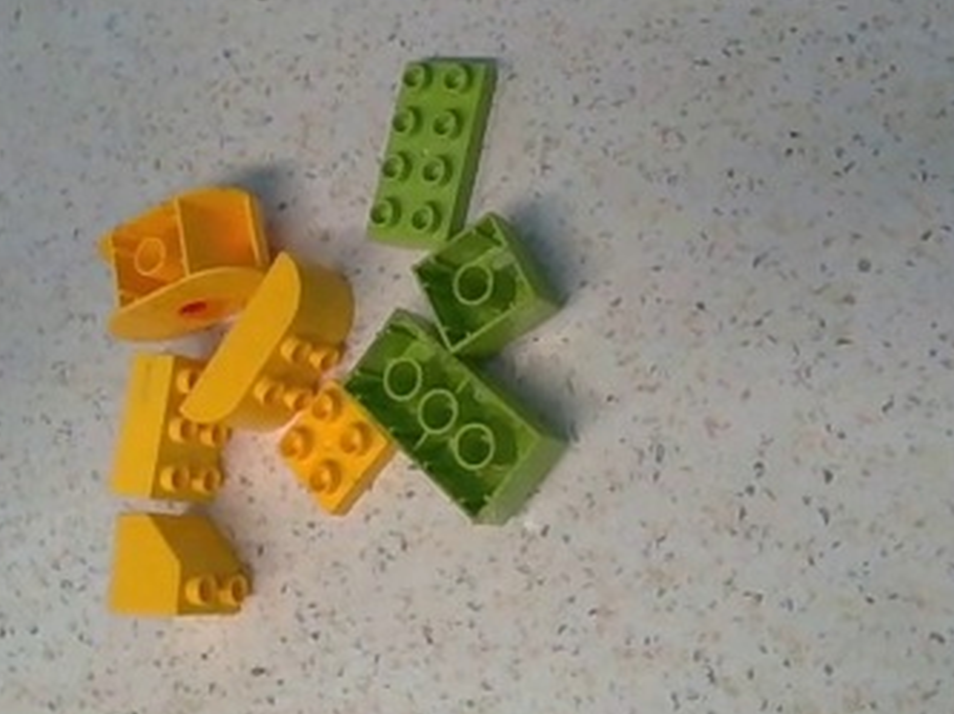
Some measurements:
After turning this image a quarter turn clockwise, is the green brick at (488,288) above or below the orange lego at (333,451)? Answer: Below.
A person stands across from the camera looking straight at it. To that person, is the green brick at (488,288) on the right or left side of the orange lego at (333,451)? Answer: Left.
